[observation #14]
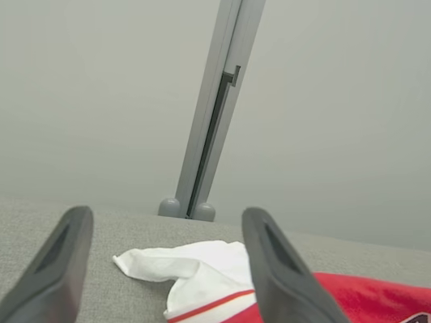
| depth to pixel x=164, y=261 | 0.304m. |
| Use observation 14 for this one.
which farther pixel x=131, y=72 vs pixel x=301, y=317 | Pixel x=131, y=72. |
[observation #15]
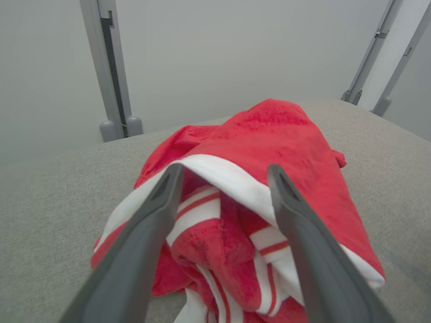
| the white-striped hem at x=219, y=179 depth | 0.112m. |
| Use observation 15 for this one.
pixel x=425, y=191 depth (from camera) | 0.315m. |
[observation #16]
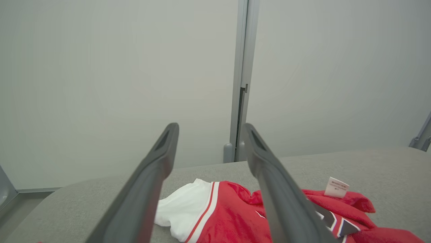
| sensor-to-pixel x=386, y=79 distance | 0.698m. |
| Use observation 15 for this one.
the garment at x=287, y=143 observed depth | 0.164m. |
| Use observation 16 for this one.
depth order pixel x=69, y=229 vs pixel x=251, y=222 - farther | Pixel x=69, y=229. |
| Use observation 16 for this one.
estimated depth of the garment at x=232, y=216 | 0.257m. |
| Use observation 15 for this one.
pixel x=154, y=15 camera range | 0.508m. |
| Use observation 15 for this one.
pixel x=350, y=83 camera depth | 1.017m. |
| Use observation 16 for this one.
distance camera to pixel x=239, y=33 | 0.556m. |
